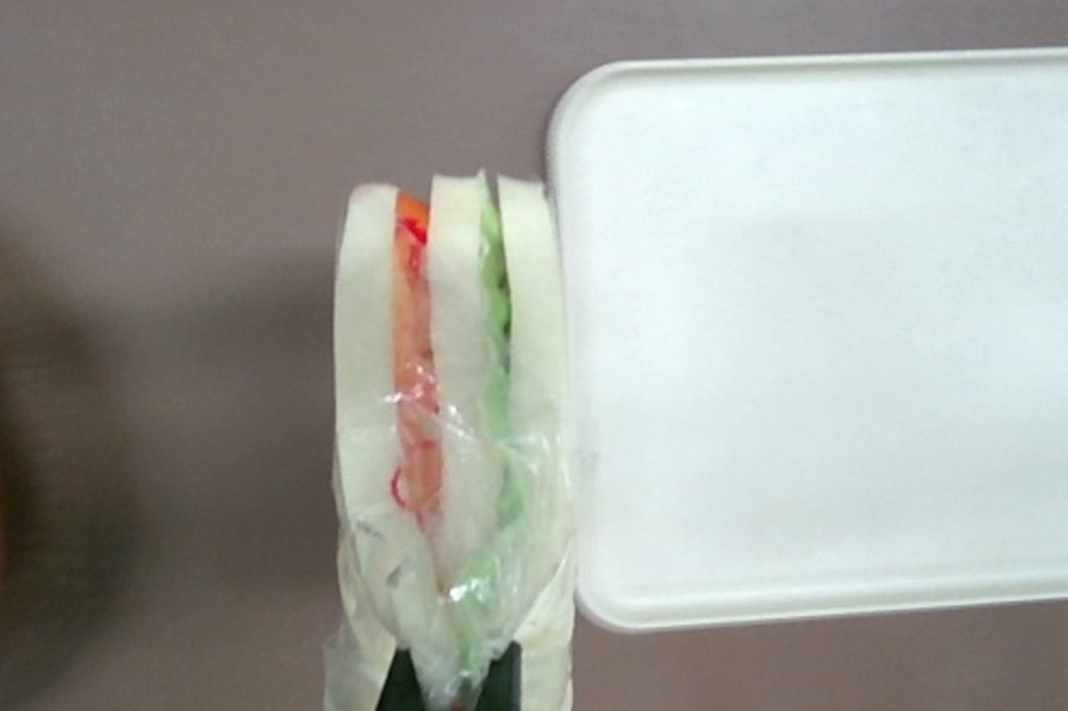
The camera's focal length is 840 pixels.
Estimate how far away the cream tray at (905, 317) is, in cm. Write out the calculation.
True span: about 27.3 cm
Edge pixels: (896, 55), (915, 608)
Span in the image = sqrt((915 - 896)^2 + (608 - 55)^2) = 553 px
Depth = focal length * true span / span in the image = 840 * 27.3 / 553 = 41.5 cm
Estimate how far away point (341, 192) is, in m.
0.367
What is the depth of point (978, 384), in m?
0.406
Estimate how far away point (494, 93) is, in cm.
36.0
